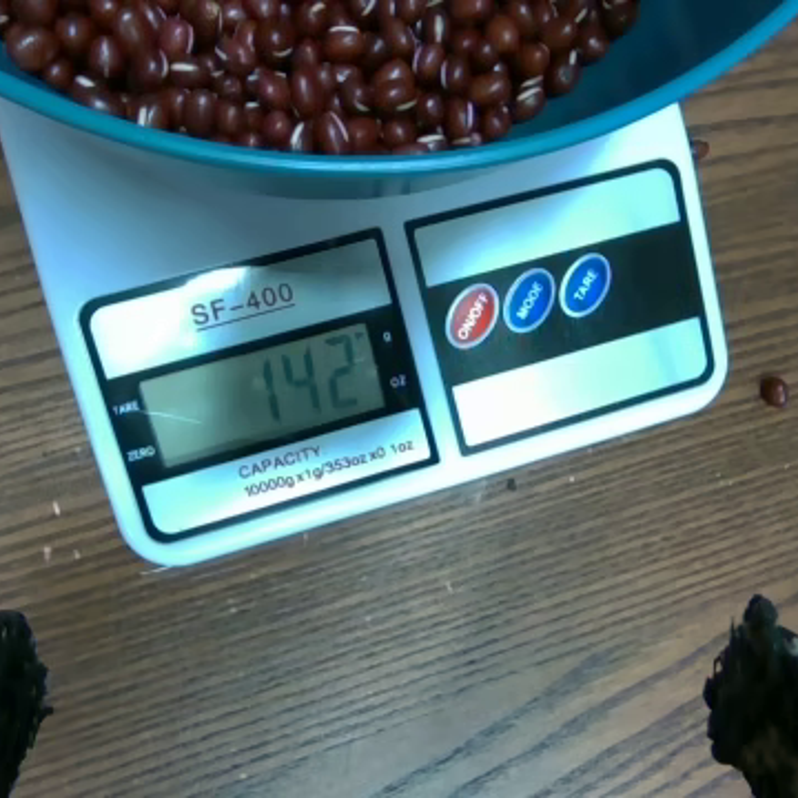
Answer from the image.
- Could you estimate how far the scale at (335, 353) is from the fingertips of the gripper?
1: 8.2 centimeters
2: 4.7 centimeters
3: 14.3 centimeters
- 1
